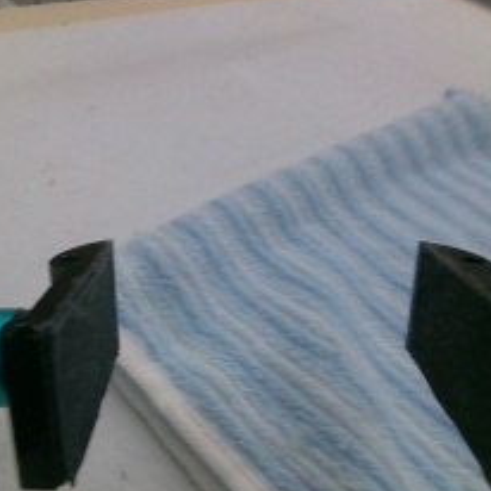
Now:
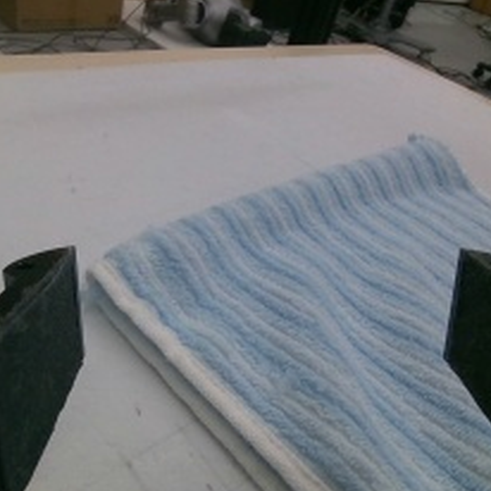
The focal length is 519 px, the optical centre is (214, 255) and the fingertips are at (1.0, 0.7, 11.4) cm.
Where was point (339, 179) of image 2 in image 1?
[364, 154]
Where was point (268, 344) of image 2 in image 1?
[278, 381]
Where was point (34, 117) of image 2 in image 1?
[10, 90]
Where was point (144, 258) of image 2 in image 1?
[129, 276]
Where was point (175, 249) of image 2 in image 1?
[167, 261]
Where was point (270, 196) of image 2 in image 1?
[282, 183]
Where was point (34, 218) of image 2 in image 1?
[5, 222]
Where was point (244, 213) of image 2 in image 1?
[250, 207]
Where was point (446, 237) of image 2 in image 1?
[490, 217]
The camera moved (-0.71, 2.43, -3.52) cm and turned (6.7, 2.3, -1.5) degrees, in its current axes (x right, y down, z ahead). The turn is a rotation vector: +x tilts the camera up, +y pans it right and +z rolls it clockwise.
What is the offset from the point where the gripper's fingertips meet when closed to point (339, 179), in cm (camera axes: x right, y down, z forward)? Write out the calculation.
Same point in image 1: (364, 154)
Lens distortion: small
Corrected for the turn = (364, 154) rotated by (-6.7, -2.3, 1.5) degrees = (341, 220)
Shift in y = 220 - 179 = 41 px
Pixels from centre = 220 - 255 = -35 px
Depth = (focal length × move down - pixels from centre × move ahead) / shift = (519 × 2.43 - (-35) × (-3.52)) / 41 = (1261.17 - 123.2) / 41 = 1137.97 / 41 = 27.8 cm
Right of the camera = (x - centre x) × depth / focal length = (339 - 214) × 27.8 / 519 = 6.7 cm
Down from the camera = (y - centre y) × depth / focal length = (179 - 255) × 27.8 / 519 = -4.1 cm
From the fingertips = (right, down, depth) - fingertips = (6.7, -4.1, 27.8) - (1.0, 0.7, 11.4) = (5.7, -4.8, 16.4) cm
Between the fingers? no
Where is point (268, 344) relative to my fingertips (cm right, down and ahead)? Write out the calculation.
Same point in image 1: (278, 381)
Lens distortion: small
Corrected for the turn = (278, 381) rotated by (-6.7, -2.3, 1.5) degrees = (255, 448)
Shift in y = 448 - 344 = 104 px
Pixels from centre = 448 - 255 = 193 px
Depth = (focal length × move down - pixels from centre × move ahead) / shift = (519 × 2.43 - 193 × (-3.52)) / 104 = (1261.17 - (-679.36)) / 104 = 1940.53 / 104 = 18.7 cm
Right of the camera = (x - centre x) × depth / focal length = (268 - 214) × 18.7 / 519 = 1.9 cm
Down from the camera = (y - centre y) × depth / focal length = (344 - 255) × 18.7 / 519 = 3.2 cm
From the fingertips = (right, down, depth) - fingertips = (1.9, 3.2, 18.7) - (1.0, 0.7, 11.4) = (0.9, 2.5, 7.3) cm
Between the fingers? no
